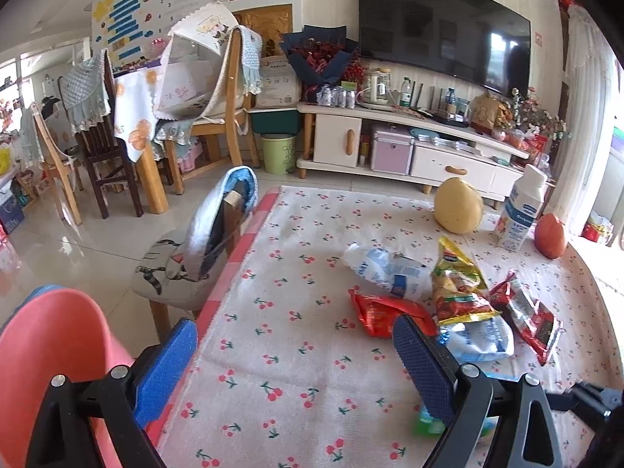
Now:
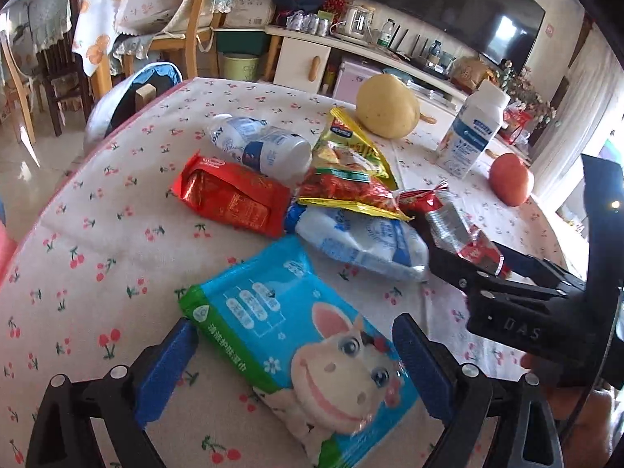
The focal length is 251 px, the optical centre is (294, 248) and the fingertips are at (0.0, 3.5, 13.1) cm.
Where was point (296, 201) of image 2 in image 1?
[438, 325]
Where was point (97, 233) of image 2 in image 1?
[286, 367]
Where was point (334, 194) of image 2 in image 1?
[457, 314]
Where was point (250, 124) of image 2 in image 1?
[382, 255]
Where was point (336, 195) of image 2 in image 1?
[458, 314]
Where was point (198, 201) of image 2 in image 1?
[373, 329]
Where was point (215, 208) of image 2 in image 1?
[385, 332]
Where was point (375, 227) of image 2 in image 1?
[483, 330]
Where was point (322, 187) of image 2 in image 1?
[451, 312]
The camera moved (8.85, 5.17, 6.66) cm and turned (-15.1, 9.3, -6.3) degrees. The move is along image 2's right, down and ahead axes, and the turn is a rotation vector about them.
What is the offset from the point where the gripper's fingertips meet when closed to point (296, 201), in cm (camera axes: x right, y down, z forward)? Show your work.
In image 1: (438, 325)
Lens distortion: too large to triangulate
Depth ≈ 14.0 cm
Right of the camera = (x - centre x) · depth / focal length = (296 - 294) · 14.0 / 251 = 0.1 cm
Down from the camera = (y - centre y) · depth / focal length = (201 - 248) · 14.0 / 251 = -2.6 cm
From the fingertips = (right, down, depth) - fingertips = (0.1, -2.6, 14.0) - (0.0, 3.5, 13.1) = (0.1, -6.1, 0.9) cm
Is that point where the fingertips would close? no
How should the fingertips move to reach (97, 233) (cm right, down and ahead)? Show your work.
In image 1: (286, 367)
Lens distortion: too large to triangulate
Depth ≈ 13.2 cm
Right of the camera ≈ -13.3 cm
Down from the camera ≈ -1.0 cm
From the fingertips = (right, down, depth) - fingertips = (-13.3, -1.0, 13.2) - (0.0, 3.5, 13.1) = (-13.3, -4.5, 0.1) cm
Is that point where the fingertips would close? no
